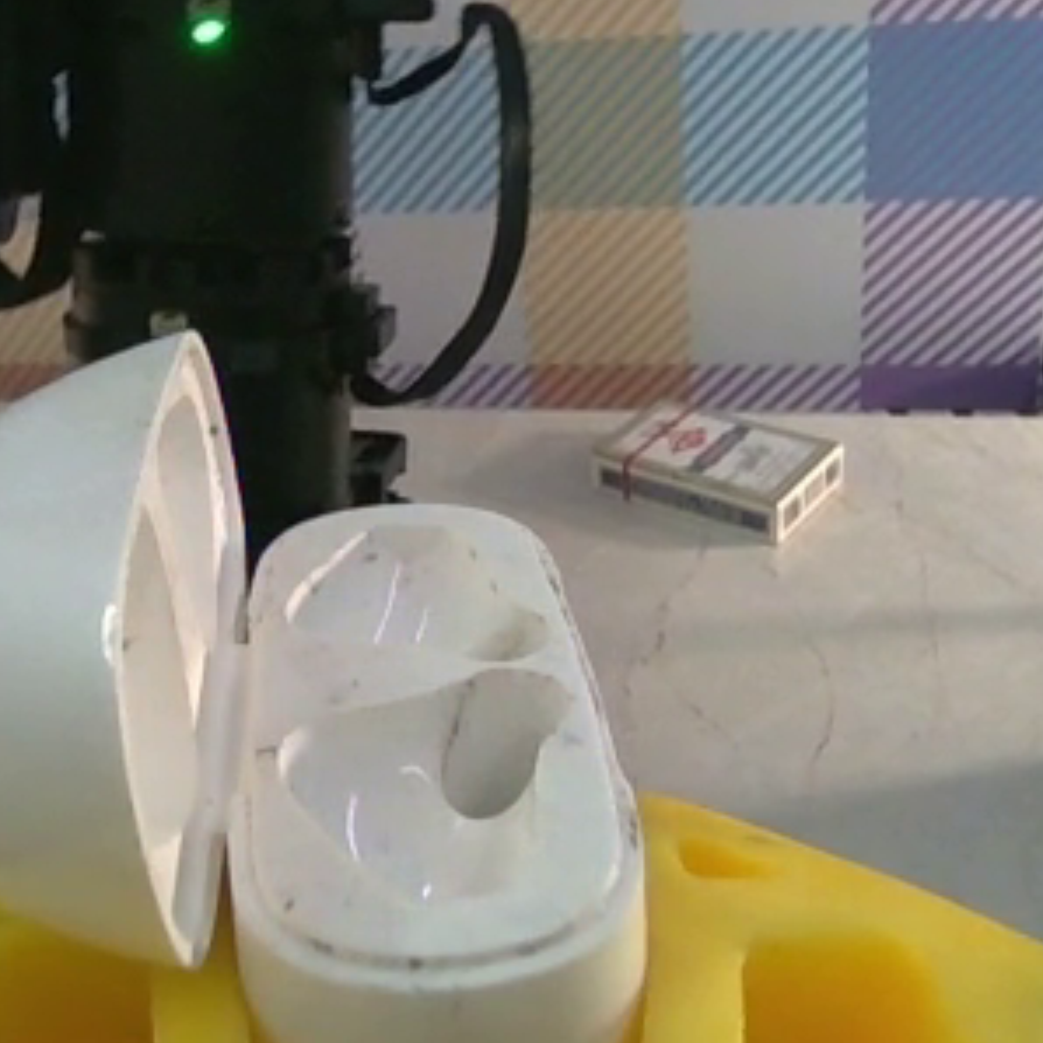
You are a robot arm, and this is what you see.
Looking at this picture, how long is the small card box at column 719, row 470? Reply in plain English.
It comes to about 10 cm.

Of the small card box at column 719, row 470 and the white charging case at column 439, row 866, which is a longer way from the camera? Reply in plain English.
Probably the small card box.

